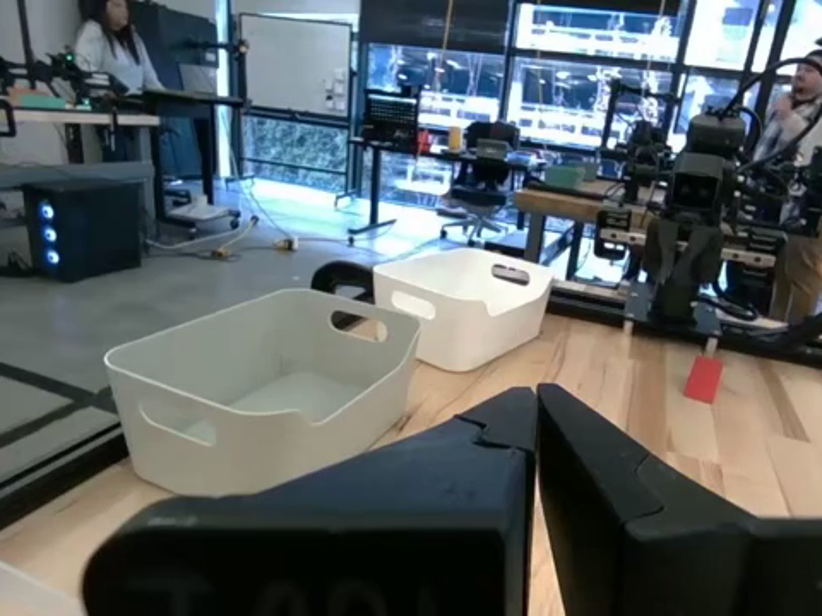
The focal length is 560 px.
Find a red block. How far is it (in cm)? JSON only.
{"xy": [706, 373], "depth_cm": 57.7}
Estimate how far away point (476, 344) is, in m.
0.56
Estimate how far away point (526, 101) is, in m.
4.30
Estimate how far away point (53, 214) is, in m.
2.68
